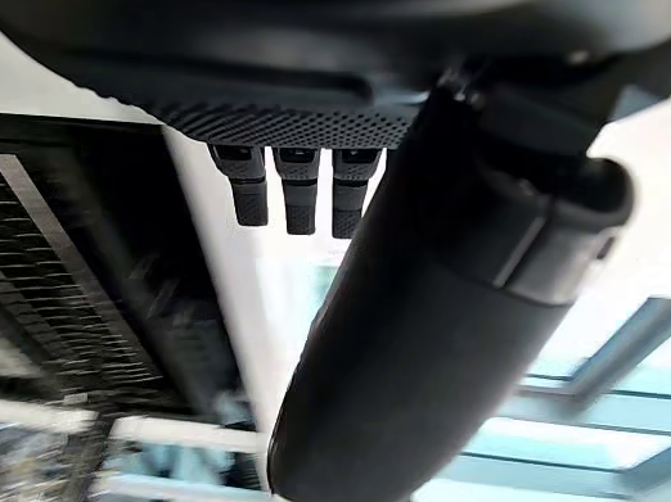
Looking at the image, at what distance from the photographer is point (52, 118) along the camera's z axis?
0.26 meters

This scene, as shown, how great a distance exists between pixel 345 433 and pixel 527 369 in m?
0.03

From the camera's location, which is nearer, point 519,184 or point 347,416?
point 519,184

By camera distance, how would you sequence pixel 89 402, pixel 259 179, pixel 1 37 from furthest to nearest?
pixel 89 402 → pixel 1 37 → pixel 259 179

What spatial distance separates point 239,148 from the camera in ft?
0.41

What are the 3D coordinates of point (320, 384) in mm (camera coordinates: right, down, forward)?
(-3, 23, 66)

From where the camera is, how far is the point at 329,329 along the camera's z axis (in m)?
0.06

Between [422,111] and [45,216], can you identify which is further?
[45,216]

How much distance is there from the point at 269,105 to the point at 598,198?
48 millimetres

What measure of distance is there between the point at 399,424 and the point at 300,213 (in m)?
0.13

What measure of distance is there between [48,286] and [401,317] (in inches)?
19.43

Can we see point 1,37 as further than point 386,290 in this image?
Yes

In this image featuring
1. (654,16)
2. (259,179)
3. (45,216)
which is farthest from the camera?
(45,216)

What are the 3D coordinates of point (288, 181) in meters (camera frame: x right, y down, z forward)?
(-0.018, -0.027, 0.148)

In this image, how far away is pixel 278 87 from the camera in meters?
0.05

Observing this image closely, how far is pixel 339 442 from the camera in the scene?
0.07 metres

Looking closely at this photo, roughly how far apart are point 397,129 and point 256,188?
82 millimetres

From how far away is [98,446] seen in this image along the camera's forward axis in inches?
23.39

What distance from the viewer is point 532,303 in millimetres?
49

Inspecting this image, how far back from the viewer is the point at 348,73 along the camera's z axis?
5.0cm

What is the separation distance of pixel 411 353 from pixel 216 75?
47mm

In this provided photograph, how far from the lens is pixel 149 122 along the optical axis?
24.9cm

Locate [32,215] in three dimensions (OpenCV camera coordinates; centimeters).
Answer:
(-26.9, -3.2, 33.3)
